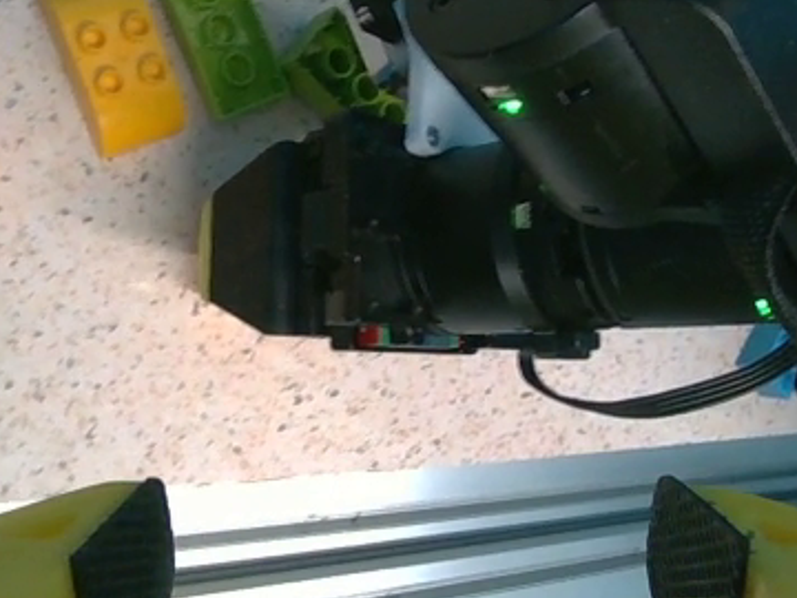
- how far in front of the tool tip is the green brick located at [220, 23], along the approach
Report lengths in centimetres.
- 25.8 cm.
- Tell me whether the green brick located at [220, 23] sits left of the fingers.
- Yes.
